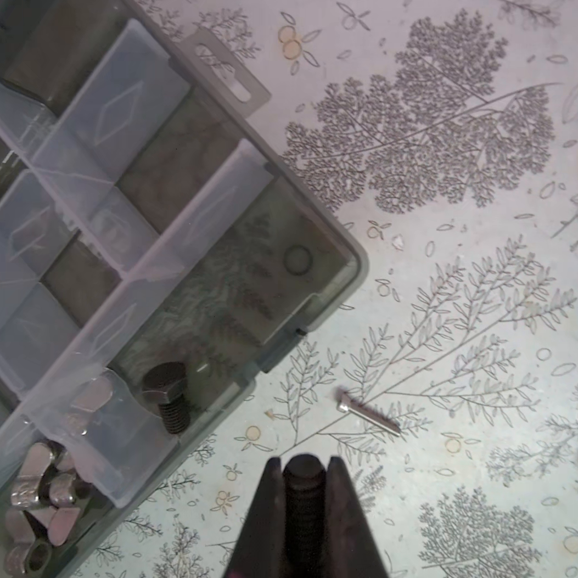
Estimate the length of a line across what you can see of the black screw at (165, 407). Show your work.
True span ≈ 3.5 cm
Edges: (162, 364), (168, 432)
Span in pixels = sqrt((168 - 162)^2 + (432 - 364)^2) = 68 px
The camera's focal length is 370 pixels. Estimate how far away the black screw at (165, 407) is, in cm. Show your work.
Distance from the camera = focal length * true span / span in pixels = 370 * 3.5 / 68 = 19.0 cm
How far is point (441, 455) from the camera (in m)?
0.189
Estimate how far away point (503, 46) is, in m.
0.173
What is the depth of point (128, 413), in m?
0.207
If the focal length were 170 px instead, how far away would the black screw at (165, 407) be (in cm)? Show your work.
Distance from the camera = focal length * true span / span in pixels = 170 * 3.5 / 68 = 8.8 cm
